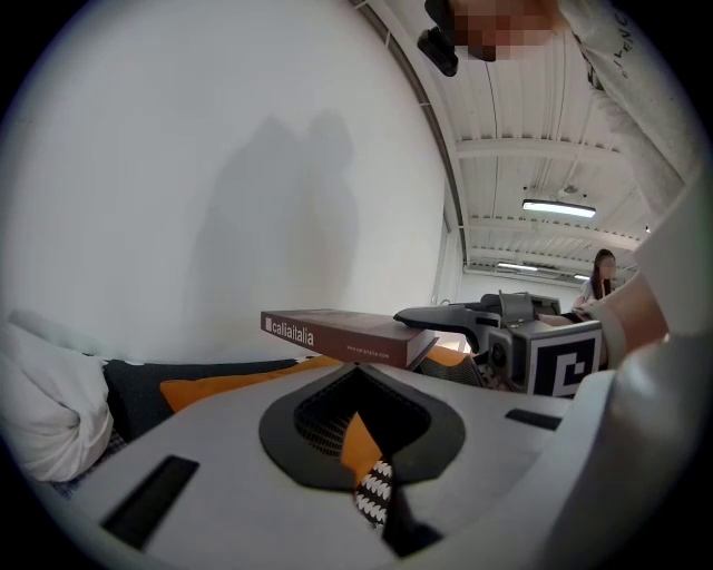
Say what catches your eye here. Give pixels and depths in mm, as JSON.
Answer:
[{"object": "book", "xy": [333, 333], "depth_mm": 163}]

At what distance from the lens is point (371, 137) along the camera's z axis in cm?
61.5

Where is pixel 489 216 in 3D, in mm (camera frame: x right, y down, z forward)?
(2693, -1359, 2715)

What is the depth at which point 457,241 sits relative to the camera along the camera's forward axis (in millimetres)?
3388

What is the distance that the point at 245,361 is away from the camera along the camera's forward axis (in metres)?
0.35

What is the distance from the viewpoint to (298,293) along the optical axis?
46.1 cm

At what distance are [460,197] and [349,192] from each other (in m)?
2.61

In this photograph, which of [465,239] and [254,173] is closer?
[254,173]

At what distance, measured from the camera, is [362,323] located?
0.630ft

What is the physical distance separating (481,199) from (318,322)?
3.49 metres

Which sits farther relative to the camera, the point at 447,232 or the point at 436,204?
the point at 447,232

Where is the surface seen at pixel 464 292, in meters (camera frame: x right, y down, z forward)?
(3.843, 0.287, 5.345)

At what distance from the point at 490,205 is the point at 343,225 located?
3.33m

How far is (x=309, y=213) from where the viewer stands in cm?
45.0

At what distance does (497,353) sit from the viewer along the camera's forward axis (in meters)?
0.10

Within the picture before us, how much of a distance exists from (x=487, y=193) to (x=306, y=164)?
3.11 meters

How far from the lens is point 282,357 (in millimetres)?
438

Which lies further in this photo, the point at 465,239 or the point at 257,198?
the point at 465,239
